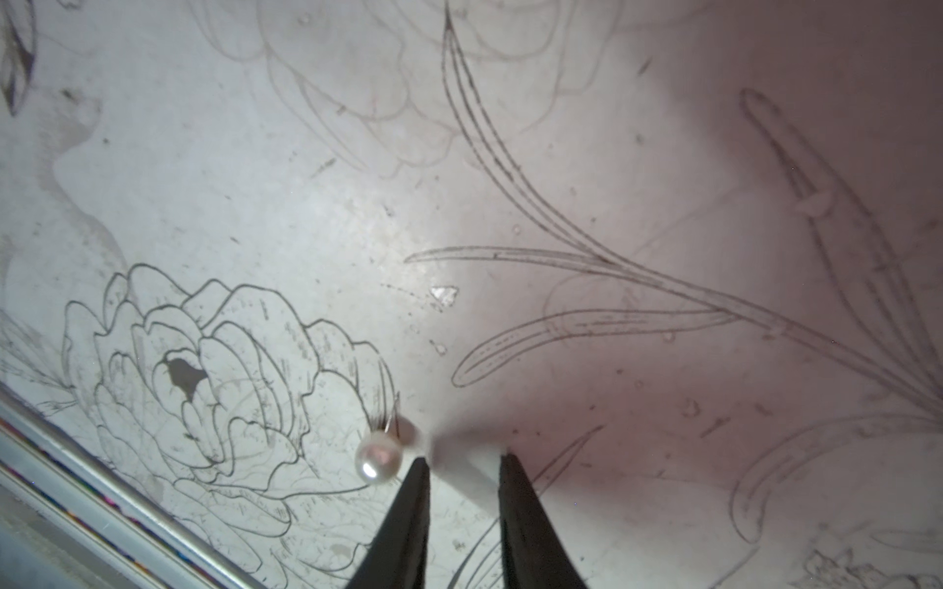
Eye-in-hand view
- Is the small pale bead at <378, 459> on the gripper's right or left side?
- left
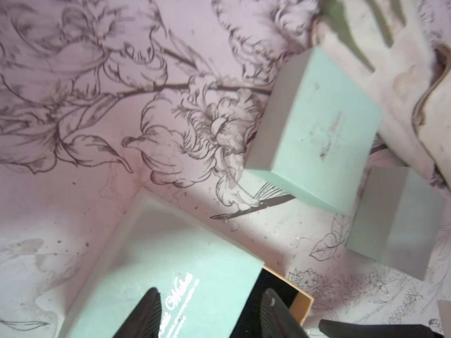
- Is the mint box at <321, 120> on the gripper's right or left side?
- right
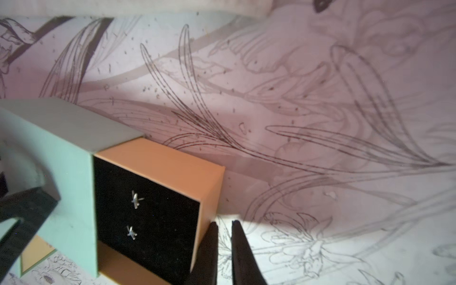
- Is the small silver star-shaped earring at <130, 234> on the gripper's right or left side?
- left
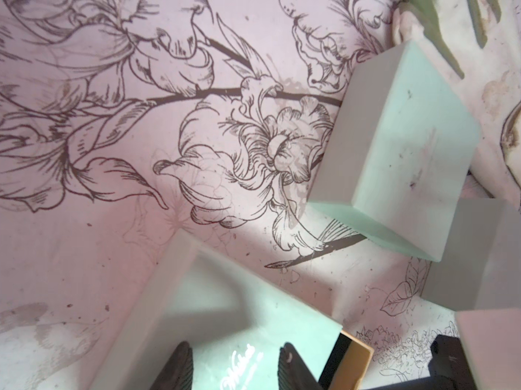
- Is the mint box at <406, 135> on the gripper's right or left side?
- right
